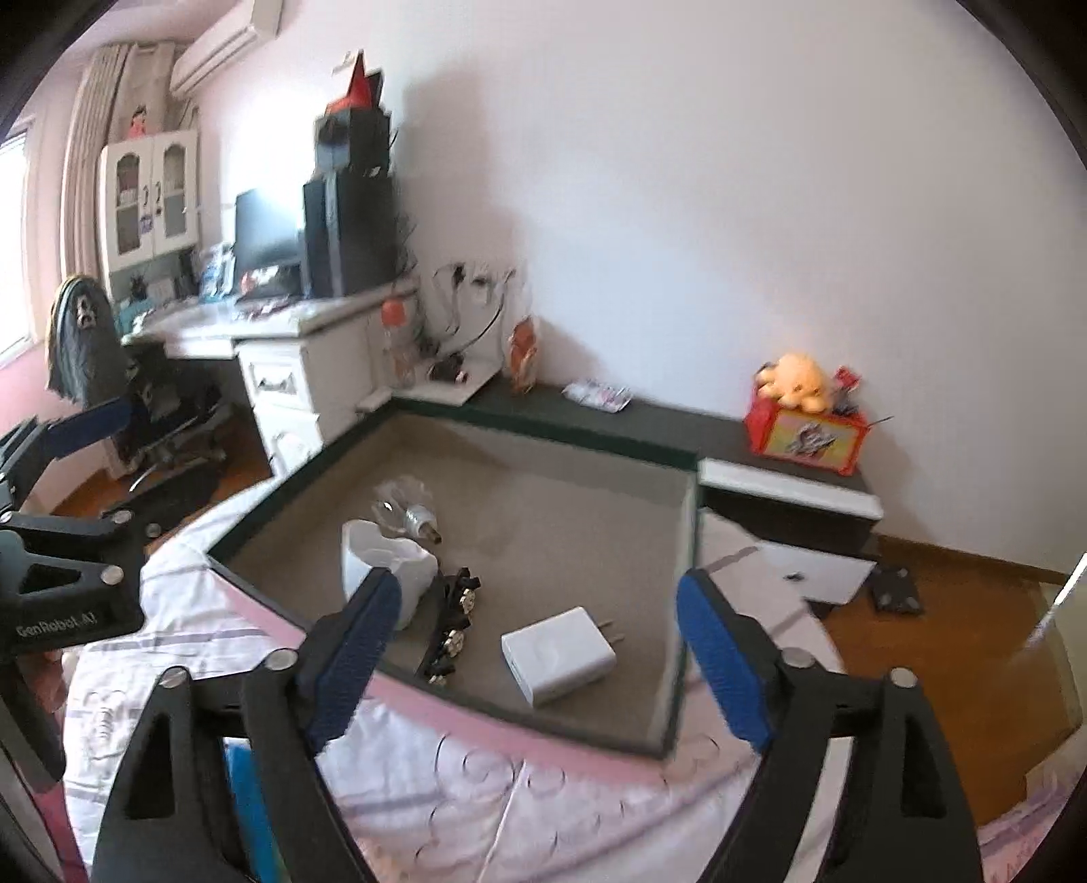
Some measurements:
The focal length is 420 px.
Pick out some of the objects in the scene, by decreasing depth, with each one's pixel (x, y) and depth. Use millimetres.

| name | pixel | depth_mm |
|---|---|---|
| black cable | [453, 327] | 1302 |
| black cable | [407, 262] | 1238 |
| white power adapter | [482, 282] | 1200 |
| black computer monitor | [267, 232] | 1141 |
| plastic bottle | [401, 350] | 1117 |
| black speaker | [351, 247] | 964 |
| red box | [828, 441] | 913 |
| orange plush toy | [795, 380] | 889 |
| black speaker | [352, 138] | 809 |
| open cardboard box | [549, 523] | 318 |
| white ceramic cup | [365, 547] | 221 |
| white power adapter | [549, 659] | 197 |

